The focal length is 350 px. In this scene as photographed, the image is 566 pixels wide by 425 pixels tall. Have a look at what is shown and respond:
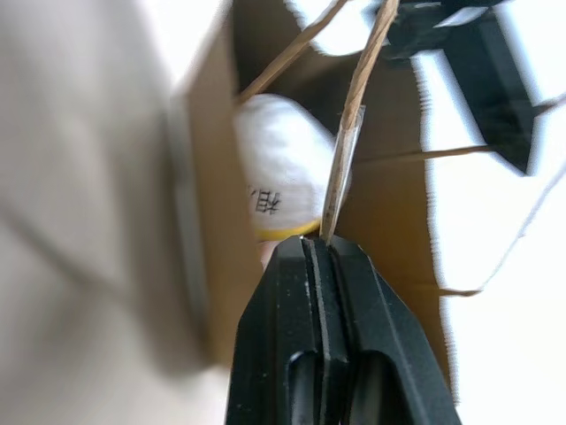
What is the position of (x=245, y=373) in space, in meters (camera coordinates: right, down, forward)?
(-0.005, 0.026, 0.056)

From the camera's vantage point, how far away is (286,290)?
0.212ft

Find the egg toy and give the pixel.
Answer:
(281, 173)

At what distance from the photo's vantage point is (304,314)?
6.0 centimetres

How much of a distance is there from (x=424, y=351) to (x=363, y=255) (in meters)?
0.022

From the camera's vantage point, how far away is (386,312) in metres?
0.061

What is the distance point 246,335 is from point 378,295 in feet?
0.081

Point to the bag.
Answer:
(213,222)

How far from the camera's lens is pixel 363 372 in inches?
2.24

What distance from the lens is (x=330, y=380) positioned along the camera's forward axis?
0.057 metres

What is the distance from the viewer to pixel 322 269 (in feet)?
0.237

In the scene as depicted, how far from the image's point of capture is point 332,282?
0.069 metres

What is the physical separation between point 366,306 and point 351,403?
0.017 metres

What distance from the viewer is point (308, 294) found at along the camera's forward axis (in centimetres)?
6.4

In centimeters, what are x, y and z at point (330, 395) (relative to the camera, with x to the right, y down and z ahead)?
(0.9, 3.1, 5.8)
